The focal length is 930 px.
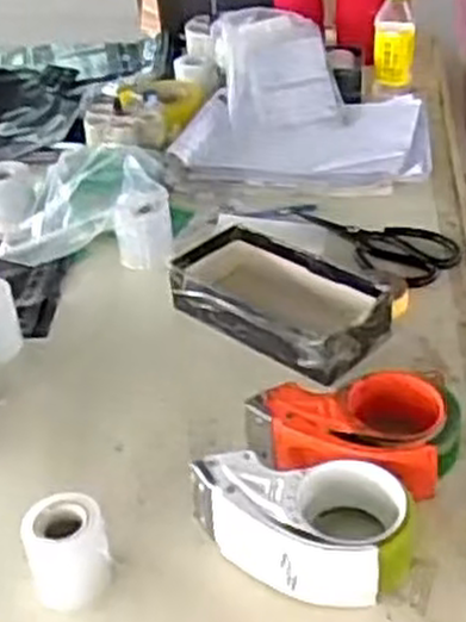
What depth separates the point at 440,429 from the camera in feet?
2.31

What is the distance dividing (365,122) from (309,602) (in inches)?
29.21

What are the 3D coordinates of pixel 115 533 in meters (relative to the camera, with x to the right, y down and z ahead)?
(-0.091, 0.172, 0.724)

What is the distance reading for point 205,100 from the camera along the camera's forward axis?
128.3cm

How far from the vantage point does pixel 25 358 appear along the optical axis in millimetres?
897

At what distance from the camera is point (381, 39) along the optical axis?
128.0cm

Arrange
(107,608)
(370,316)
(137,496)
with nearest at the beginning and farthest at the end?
1. (107,608)
2. (137,496)
3. (370,316)

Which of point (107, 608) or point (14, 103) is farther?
point (14, 103)

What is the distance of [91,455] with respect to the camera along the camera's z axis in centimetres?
78.9

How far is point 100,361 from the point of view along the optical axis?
910 mm

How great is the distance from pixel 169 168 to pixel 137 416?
1.356 ft

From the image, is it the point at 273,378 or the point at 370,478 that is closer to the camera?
the point at 370,478

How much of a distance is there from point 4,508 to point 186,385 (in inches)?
8.00

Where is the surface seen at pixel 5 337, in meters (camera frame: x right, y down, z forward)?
(-0.214, 0.025, 0.887)

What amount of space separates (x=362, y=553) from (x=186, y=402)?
269 mm

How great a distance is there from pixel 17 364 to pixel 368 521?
378 millimetres

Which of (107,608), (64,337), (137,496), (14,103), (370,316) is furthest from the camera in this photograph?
(14,103)

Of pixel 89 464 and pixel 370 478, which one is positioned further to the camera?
pixel 89 464

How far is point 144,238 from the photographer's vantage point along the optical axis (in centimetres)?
100.5

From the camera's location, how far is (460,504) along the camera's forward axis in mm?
706

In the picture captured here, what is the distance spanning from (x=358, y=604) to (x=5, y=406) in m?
0.37

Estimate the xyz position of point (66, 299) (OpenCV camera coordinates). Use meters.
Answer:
(-0.172, -0.012, 0.965)

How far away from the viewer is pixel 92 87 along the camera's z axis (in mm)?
1353
